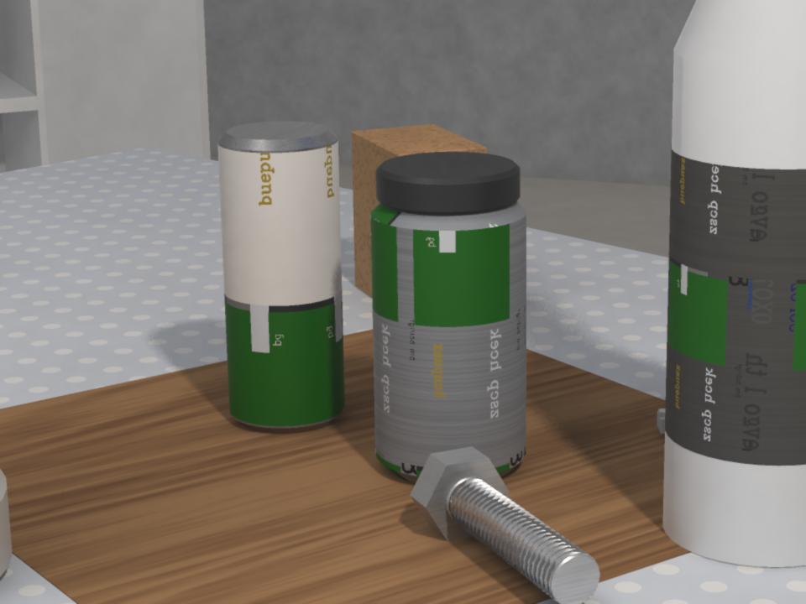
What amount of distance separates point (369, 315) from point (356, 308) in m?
0.016

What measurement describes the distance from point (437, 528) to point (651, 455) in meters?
0.129

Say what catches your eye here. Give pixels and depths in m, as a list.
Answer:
- bolt [488,515]: 0.691 m

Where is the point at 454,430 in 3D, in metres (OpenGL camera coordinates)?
(0.021, -0.052, -0.763)

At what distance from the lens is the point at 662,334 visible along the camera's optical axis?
983 millimetres

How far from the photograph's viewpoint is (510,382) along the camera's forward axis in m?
0.770

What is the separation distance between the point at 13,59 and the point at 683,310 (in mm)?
1897

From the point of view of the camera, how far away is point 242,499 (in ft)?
2.517

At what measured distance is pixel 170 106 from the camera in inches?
88.06

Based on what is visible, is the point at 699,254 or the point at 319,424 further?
the point at 319,424

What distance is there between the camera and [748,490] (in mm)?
688

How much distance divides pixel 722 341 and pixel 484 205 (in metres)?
0.118

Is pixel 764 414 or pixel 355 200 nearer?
pixel 764 414

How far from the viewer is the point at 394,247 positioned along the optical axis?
0.752 meters

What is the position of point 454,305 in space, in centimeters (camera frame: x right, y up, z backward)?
(2.1, -0.2, -74.9)

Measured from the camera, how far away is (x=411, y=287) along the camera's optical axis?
75.1 cm

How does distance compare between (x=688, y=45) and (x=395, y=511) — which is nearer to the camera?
(x=688, y=45)

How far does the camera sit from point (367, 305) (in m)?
1.045
